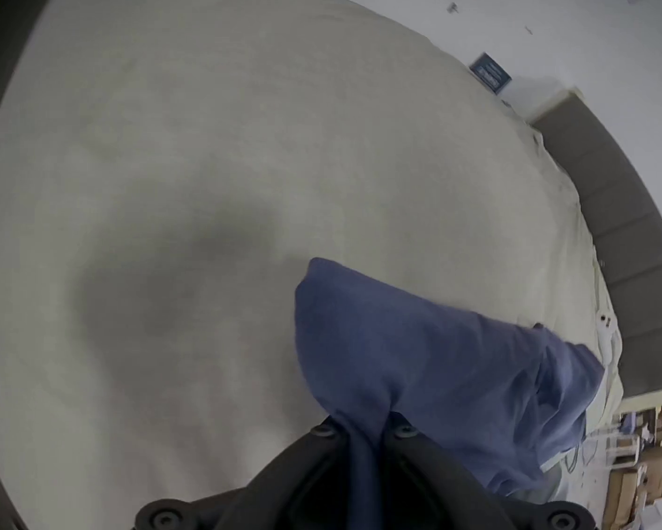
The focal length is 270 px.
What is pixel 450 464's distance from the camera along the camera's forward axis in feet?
0.194

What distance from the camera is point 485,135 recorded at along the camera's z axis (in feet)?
1.343

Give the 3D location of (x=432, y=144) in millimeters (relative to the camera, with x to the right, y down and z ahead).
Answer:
(116, -148, 286)

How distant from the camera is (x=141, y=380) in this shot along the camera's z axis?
0.322 feet

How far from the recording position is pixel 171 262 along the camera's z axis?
12.5cm

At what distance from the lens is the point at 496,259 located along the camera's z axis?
0.261 metres

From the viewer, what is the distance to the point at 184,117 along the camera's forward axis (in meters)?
0.157

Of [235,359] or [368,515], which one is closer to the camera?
[368,515]

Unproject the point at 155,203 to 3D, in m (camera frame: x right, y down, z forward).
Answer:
(-0.100, -0.037, 0.131)

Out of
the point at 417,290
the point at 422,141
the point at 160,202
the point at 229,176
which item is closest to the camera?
the point at 160,202

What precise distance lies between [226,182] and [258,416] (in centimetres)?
13.4

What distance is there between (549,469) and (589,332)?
31.5 centimetres

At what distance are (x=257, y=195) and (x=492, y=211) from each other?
28.6 cm

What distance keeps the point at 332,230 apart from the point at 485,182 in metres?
0.275

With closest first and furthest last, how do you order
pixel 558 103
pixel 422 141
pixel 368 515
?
pixel 368 515 → pixel 422 141 → pixel 558 103

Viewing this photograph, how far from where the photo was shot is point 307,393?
0.428ft

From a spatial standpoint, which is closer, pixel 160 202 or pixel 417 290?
pixel 160 202

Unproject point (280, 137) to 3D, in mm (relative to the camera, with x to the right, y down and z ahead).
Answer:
(-40, -96, 186)

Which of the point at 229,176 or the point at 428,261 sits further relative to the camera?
the point at 428,261

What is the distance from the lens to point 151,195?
0.131 m

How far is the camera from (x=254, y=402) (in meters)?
0.118

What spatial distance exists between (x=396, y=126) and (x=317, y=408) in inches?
11.00

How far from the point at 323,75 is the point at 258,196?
18.7cm
